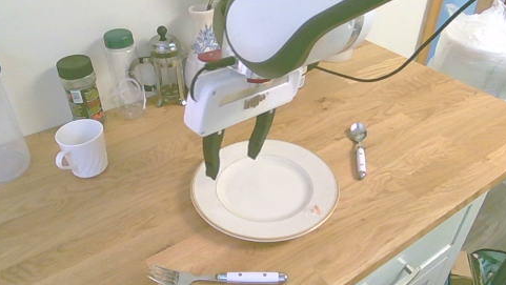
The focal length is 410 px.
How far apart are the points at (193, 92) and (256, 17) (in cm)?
16.2
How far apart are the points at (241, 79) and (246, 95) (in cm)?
3.4
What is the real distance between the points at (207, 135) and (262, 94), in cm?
9.6
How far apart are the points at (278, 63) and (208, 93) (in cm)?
14.4
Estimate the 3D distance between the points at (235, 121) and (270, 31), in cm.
22.0
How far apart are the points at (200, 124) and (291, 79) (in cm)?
17.4
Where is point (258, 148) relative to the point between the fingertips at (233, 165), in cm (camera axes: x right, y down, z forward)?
4.0, -2.7, 0.7
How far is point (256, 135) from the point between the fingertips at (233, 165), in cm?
6.1
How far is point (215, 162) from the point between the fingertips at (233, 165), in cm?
6.5
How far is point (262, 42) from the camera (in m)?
0.370
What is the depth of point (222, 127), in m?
0.556
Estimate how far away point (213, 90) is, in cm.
50.3
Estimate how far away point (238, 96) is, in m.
0.548
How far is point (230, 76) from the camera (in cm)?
52.5
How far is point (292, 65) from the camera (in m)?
0.379
